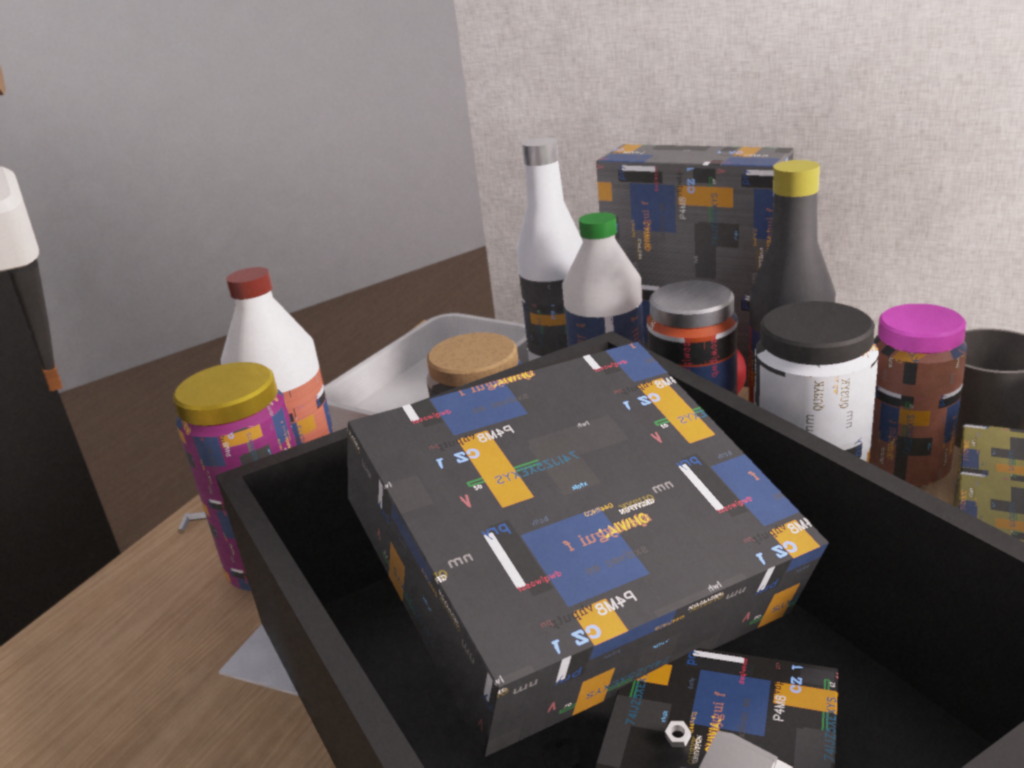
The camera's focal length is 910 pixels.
Give me the depth of the spot at (711,461). Use inches. Leave out the unit.
19.5

Give me the depth of the spot at (669,372). Use inches. Leave out the unit.
24.1

Give me the depth of the spot at (135,561). Use inches. Leave out the unit.
27.5

